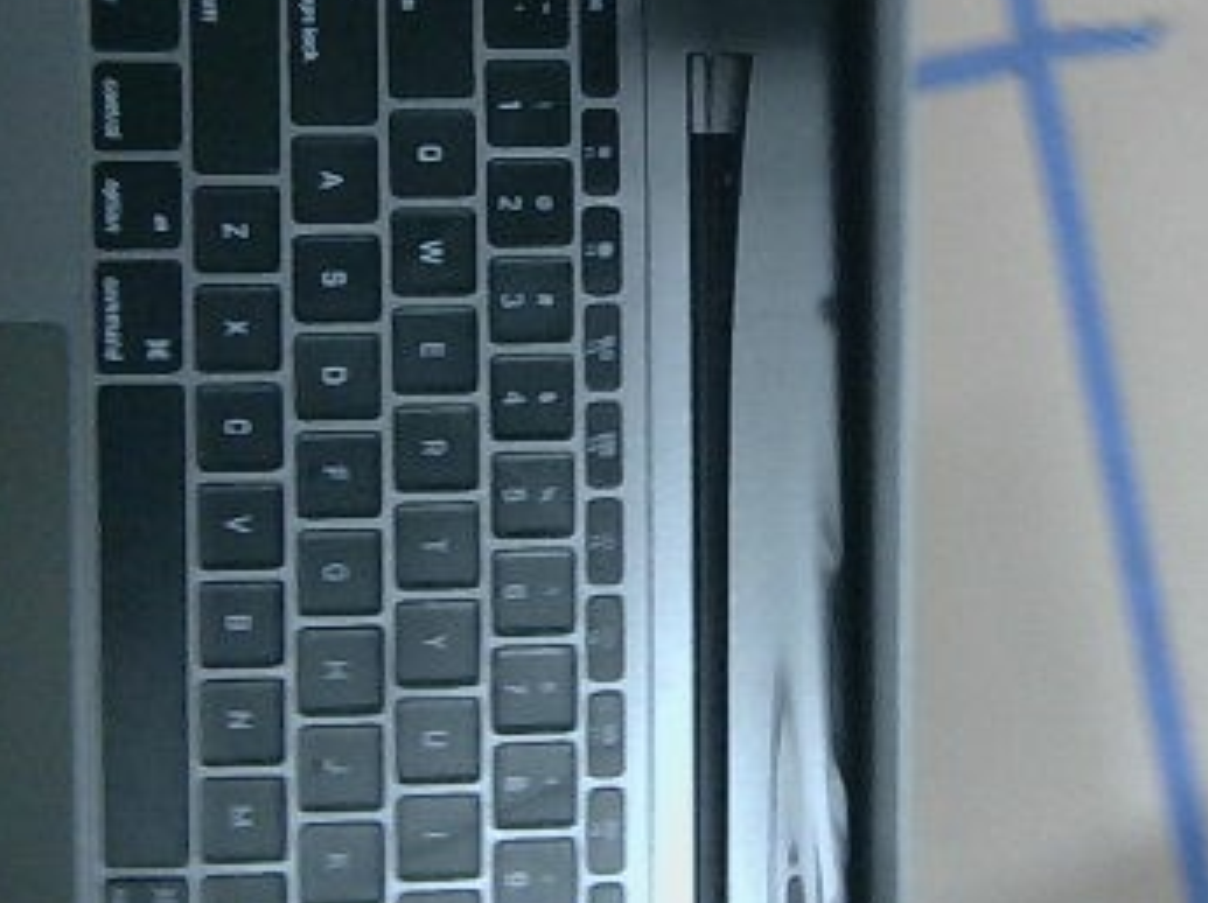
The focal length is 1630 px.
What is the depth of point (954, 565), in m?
0.399
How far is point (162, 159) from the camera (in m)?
0.281
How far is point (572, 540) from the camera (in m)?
0.288
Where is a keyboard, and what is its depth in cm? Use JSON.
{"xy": [369, 365], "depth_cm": 28.4}
